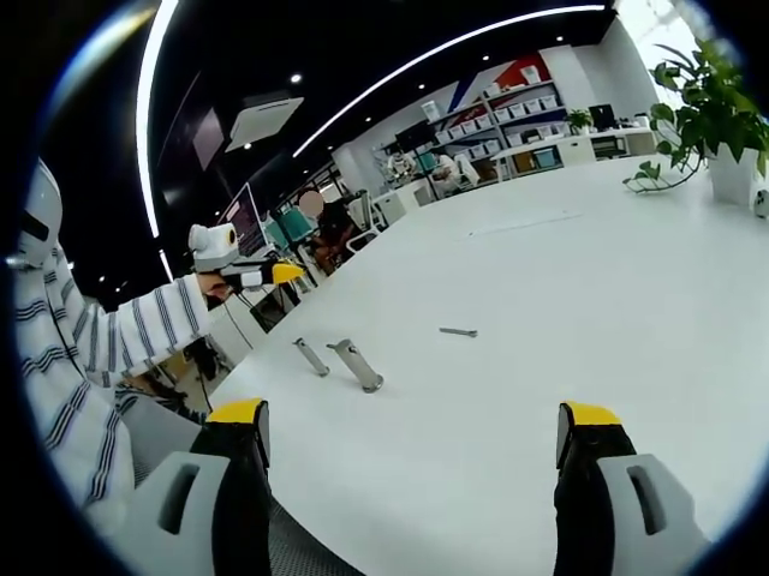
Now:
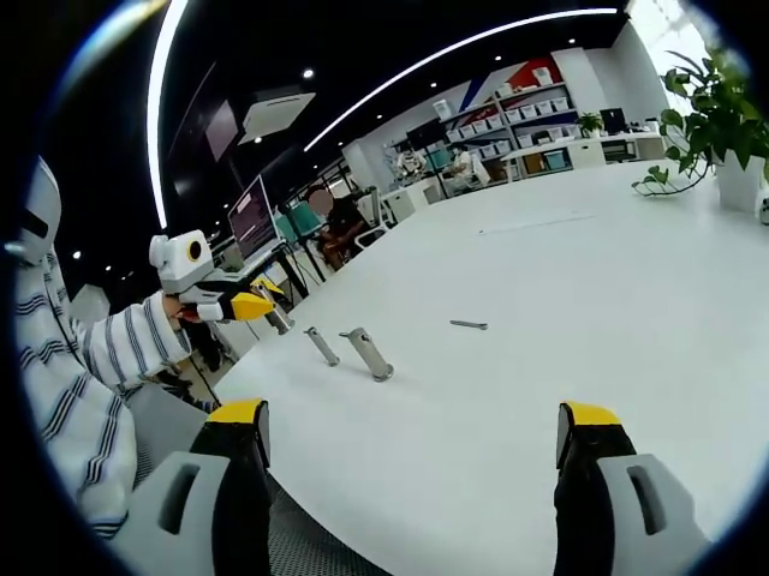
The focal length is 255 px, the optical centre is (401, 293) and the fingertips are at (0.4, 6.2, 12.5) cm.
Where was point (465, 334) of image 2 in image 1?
[455, 341]
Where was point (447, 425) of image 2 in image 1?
[439, 435]
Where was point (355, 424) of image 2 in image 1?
[346, 435]
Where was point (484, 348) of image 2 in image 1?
[475, 354]
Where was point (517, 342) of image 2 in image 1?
[508, 348]
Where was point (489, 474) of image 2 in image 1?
[483, 483]
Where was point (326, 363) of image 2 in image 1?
[316, 373]
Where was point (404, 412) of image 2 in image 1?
[395, 423]
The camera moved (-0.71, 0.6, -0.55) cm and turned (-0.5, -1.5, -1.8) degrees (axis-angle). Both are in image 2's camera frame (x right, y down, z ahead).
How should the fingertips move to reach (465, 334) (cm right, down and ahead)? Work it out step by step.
Same point in image 1: (455, 341)
Lens distortion: small
Corrected for the turn = (455, 341) rotated by (0.5, 1.5, 1.8) degrees = (460, 341)
Shift in y = 341 - 334 = 7 px, too small to triangulate
Depth ≈ 28.3 cm
Right of the camera ≈ 7.4 cm
Down from the camera ≈ 4.7 cm
From the fingertips = (right, down, depth) - fingertips = (7.4, 4.7, 28.3) - (0.4, 6.2, 12.5) = (7.0, -1.5, 15.8) cm
Would the fingertips close on that exact spot? no
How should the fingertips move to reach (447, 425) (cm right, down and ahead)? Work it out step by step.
Same point in image 1: (439, 435)
Lens distortion: too large to triangulate
Depth ≈ 19.0 cm
Right of the camera ≈ 3.9 cm
Down from the camera ≈ 11.1 cm
From the fingertips = (right, down, depth) - fingertips = (3.9, 11.1, 19.0) - (0.4, 6.2, 12.5) = (3.5, 4.9, 6.5) cm
Would the fingertips close on that exact spot? no
